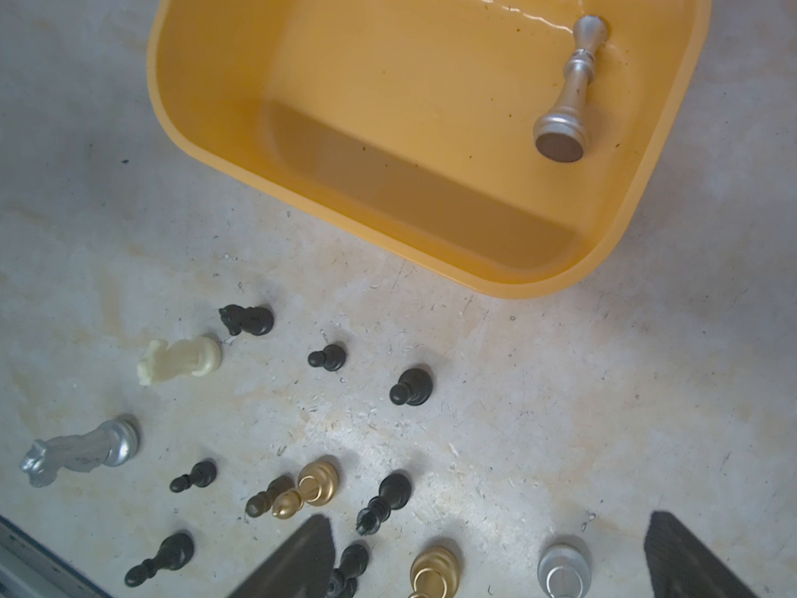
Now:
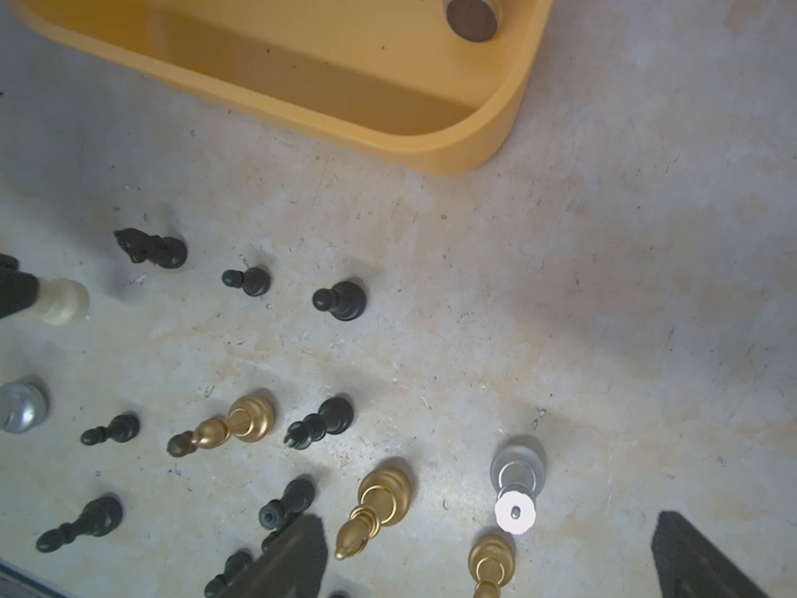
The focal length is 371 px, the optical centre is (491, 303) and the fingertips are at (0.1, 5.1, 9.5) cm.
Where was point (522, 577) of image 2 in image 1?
out of view
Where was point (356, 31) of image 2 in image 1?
[447, 139]
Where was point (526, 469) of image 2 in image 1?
[574, 576]
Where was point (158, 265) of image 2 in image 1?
[249, 333]
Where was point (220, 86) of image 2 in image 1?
[323, 210]
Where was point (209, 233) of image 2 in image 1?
[295, 306]
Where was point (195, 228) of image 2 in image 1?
[282, 300]
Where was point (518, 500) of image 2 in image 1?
out of view
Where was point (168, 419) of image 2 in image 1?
[242, 471]
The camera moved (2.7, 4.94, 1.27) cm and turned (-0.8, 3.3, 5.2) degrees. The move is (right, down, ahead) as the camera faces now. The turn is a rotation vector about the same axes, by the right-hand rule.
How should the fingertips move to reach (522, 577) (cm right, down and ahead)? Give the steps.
In image 1: out of view, so can't triangulate
Estimated depth: about 20.7 cm
Right of the camera: about 1.8 cm
Down from the camera: about 14.3 cm
Offset = (right, down, depth) - fingertips = (1.8, 14.3, 20.7) - (0.1, 5.1, 9.5) = (1.7, 9.2, 11.2) cm
Would closing now pinch that exact spot? no
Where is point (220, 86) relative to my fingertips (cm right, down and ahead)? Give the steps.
In image 1: (323, 210)
Lens distortion: small
Without the rotation = (323, 210) rotated by (0.8, -3.3, -5.2) degrees = (288, 219)
Parallax in y = 219 - 86 = 133 px
Pixels from centre = 219 - 303 = -84 px
Depth = (focal length * move down - pixels from centre * move ahead) / parallax = (371 * 4.94 - (-84) * 1.27) / 133 = (1832.74 - (-106.68)) / 133 = 1939.42 / 133 = 14.6 cm
Right of the camera: about -10.7 cm
Down from the camera: about -8.0 cm
Offset = (right, down, depth) - fingertips = (-10.7, -8.0, 14.6) - (0.1, 5.1, 9.5) = (-10.8, -13.1, 5.1) cm
Would closing now pinch that exact spot? no
